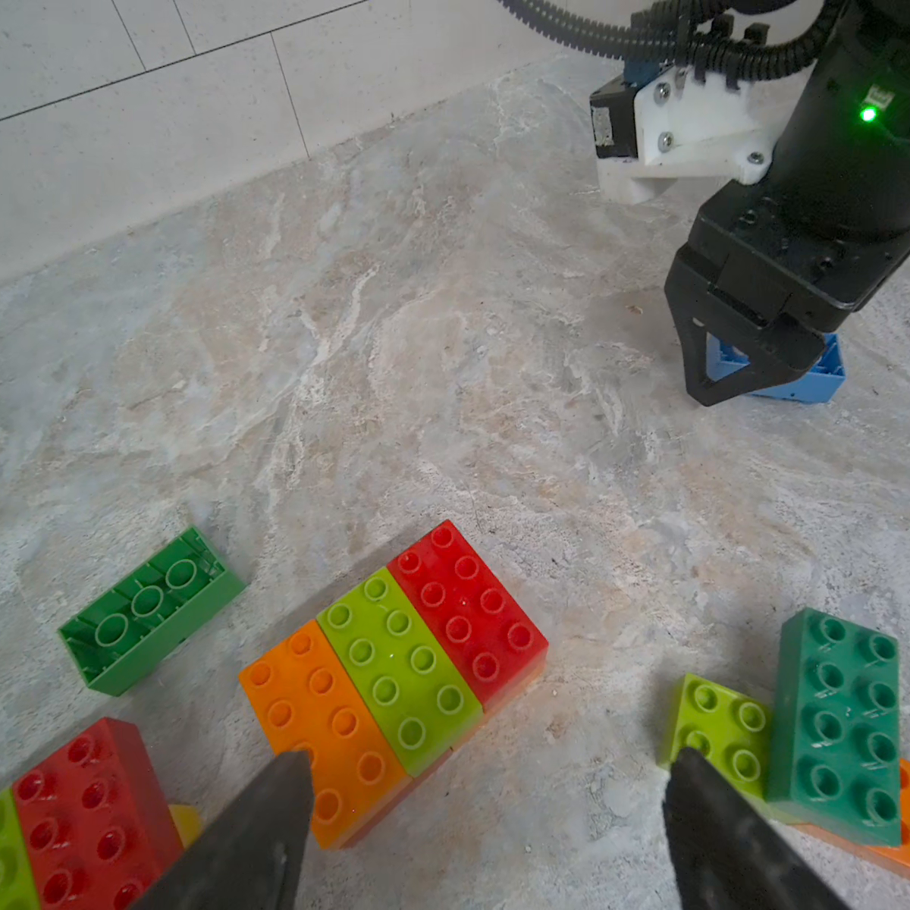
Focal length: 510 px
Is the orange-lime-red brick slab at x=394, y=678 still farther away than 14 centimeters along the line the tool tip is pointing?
No.
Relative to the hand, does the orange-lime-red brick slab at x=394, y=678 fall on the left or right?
Left.
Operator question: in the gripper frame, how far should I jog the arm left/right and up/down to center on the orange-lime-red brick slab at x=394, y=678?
Left: 3.3 centimeters, down: 4.9 centimeters.
